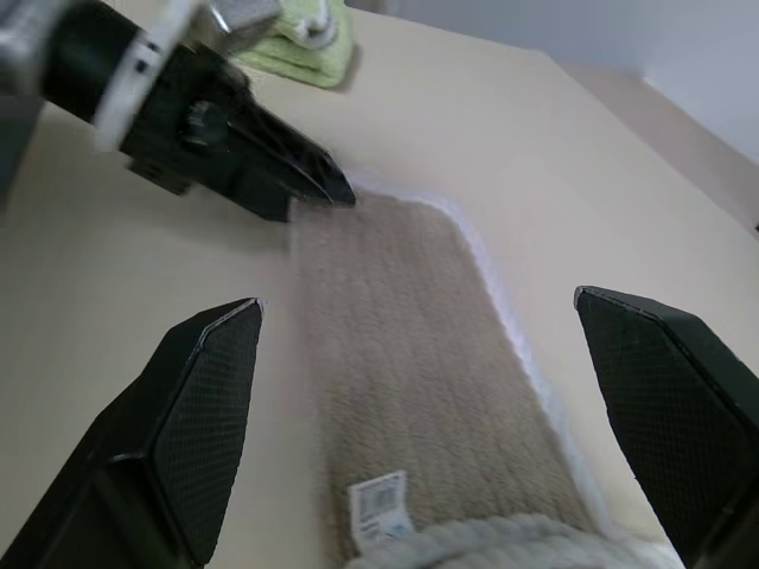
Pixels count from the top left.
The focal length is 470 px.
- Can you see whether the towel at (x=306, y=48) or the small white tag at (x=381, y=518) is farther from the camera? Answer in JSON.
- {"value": "towel"}
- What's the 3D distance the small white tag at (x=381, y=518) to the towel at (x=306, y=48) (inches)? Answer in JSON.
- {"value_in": 13.9}
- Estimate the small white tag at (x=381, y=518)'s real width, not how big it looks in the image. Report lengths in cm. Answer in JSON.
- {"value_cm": 2.0}
